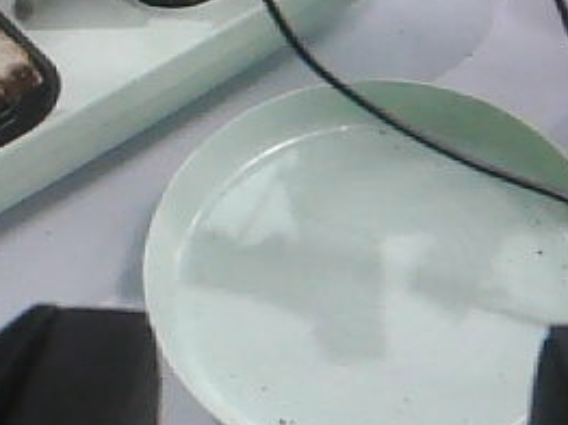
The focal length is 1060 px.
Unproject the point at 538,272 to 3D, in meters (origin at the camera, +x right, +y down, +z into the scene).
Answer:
(0.103, 0.024, 0.426)

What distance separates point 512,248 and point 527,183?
0.102 ft

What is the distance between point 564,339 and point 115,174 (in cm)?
38.0

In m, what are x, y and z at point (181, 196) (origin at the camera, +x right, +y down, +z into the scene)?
(-0.042, -0.007, 0.441)

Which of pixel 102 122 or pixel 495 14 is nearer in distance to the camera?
pixel 102 122

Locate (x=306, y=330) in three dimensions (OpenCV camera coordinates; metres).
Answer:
(0.009, 0.046, 0.416)

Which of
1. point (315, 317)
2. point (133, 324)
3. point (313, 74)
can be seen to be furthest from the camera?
point (313, 74)

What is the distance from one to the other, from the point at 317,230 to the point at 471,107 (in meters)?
0.089

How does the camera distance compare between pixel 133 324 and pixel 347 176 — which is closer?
pixel 133 324

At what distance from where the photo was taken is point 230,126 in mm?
457

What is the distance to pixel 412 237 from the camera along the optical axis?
0.440 metres

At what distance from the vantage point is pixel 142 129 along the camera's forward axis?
0.455 metres

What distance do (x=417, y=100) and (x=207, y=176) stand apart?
0.100 meters

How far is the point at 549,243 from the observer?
0.434m

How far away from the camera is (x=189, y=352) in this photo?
409 millimetres

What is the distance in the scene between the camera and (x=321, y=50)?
0.515 meters

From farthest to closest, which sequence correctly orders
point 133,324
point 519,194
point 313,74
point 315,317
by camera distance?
point 313,74
point 519,194
point 315,317
point 133,324

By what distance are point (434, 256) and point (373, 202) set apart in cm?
3.7

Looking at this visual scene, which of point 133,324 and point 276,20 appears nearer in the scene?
point 133,324

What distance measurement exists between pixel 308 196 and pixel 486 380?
0.111 metres

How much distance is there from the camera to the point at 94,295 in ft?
1.431

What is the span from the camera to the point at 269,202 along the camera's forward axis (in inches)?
17.85

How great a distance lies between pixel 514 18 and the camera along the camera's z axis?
0.526 meters
